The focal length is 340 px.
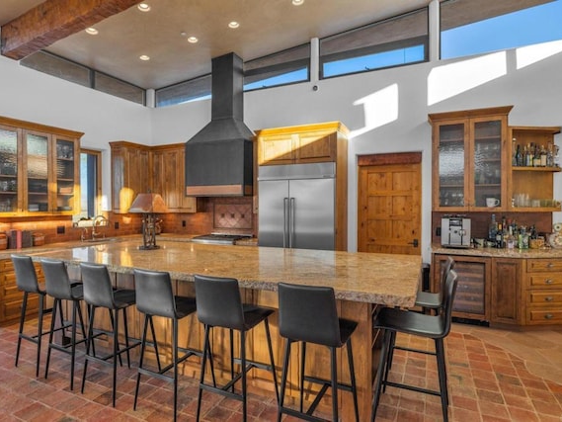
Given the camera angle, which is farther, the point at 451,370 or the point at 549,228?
the point at 549,228

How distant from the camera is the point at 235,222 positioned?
235 inches

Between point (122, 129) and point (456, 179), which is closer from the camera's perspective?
point (456, 179)

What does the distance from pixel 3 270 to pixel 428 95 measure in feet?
18.9

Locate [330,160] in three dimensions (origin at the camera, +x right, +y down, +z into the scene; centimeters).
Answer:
(65, -66, 451)

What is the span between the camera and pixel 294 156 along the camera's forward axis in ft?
15.5

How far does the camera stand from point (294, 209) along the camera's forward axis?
183 inches

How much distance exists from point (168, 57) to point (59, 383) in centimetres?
465

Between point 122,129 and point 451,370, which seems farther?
point 122,129

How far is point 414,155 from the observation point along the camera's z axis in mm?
4763

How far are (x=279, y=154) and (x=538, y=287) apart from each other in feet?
11.4

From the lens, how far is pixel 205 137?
5431 mm

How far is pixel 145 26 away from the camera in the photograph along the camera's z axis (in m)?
4.44

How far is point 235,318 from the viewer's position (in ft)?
6.83

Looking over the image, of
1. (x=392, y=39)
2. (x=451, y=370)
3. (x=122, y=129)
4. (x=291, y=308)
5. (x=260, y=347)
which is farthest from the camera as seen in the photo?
(x=122, y=129)

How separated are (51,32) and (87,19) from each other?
0.59m

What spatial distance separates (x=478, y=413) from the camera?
93.6 inches

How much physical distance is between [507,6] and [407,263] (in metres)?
3.92

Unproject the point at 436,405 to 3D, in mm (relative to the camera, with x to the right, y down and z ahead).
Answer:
(1107, 1391, 2471)

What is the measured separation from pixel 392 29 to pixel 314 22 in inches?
44.3

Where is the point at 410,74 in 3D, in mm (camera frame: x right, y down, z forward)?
(1771, -1869, 4730)

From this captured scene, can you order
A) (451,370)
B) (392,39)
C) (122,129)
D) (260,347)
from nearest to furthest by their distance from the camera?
(260,347) < (451,370) < (392,39) < (122,129)

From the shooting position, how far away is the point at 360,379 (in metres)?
2.17
